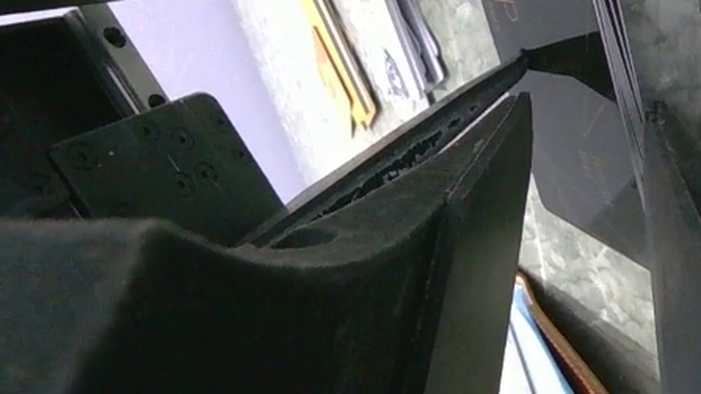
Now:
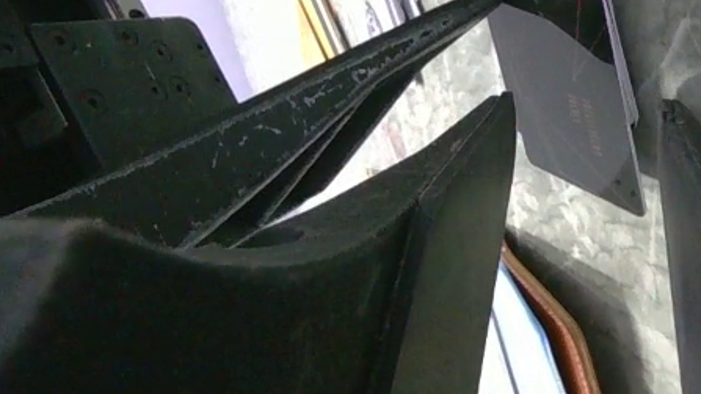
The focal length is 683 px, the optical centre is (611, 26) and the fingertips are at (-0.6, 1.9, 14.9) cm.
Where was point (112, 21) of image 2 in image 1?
[132, 117]
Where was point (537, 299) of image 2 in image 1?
[562, 354]
